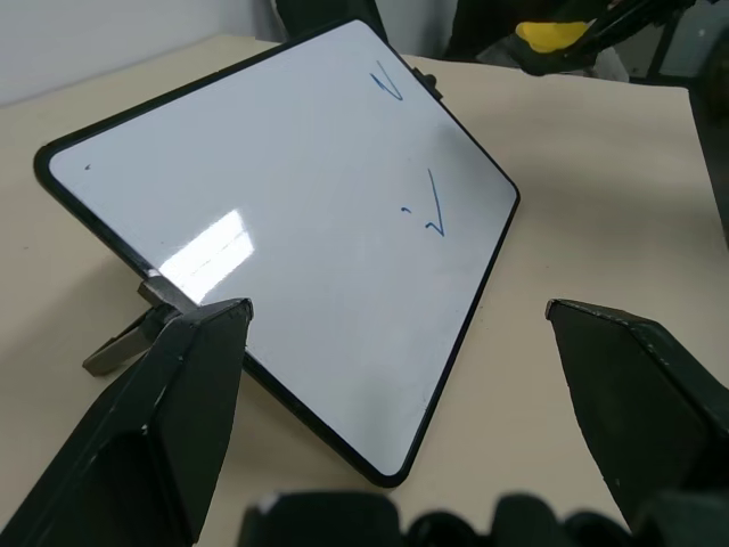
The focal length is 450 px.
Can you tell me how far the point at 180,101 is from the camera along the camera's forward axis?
0.215 metres

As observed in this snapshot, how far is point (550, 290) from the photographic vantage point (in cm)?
29.5

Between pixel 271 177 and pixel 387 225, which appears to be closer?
pixel 271 177

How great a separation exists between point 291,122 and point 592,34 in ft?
0.710

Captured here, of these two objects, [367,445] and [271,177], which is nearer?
[367,445]

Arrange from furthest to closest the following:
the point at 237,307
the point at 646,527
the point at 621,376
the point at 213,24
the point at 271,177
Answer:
the point at 213,24, the point at 271,177, the point at 237,307, the point at 621,376, the point at 646,527

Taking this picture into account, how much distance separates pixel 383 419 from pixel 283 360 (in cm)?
5.5

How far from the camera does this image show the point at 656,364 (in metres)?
0.068

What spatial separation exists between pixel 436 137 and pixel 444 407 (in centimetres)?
20.5

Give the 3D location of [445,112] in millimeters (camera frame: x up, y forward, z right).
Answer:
(135, 365, 67)

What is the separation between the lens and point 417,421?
217 mm

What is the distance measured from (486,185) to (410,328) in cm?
16.7

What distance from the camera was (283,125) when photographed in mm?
248

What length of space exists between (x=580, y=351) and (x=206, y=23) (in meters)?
0.968

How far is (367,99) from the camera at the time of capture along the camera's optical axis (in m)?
0.307

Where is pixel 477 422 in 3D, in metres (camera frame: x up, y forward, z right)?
(-0.073, 0.224, 0.057)

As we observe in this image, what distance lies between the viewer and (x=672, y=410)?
2.52 inches

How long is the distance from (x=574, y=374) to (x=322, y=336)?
131 mm

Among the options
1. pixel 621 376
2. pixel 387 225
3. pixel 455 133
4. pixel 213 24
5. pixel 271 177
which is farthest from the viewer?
pixel 213 24

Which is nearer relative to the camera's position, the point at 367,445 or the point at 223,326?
the point at 223,326

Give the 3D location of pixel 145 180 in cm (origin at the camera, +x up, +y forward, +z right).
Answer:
(4.1, 18.8, -9.3)

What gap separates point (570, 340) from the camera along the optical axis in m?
0.095

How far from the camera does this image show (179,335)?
73 millimetres
